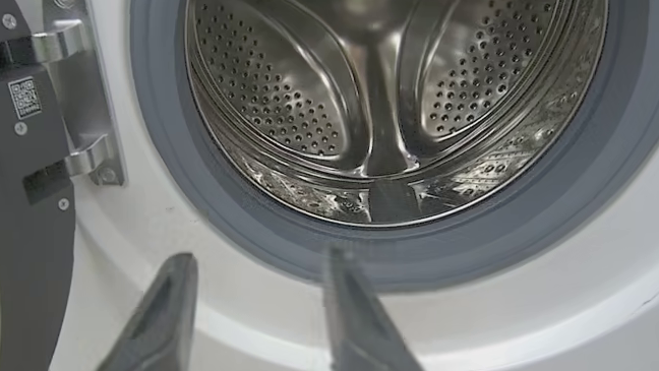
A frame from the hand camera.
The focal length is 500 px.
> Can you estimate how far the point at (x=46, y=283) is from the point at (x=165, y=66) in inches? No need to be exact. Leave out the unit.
6
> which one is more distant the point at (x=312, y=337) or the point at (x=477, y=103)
point at (x=477, y=103)
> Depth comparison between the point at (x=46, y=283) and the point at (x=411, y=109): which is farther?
point at (x=411, y=109)
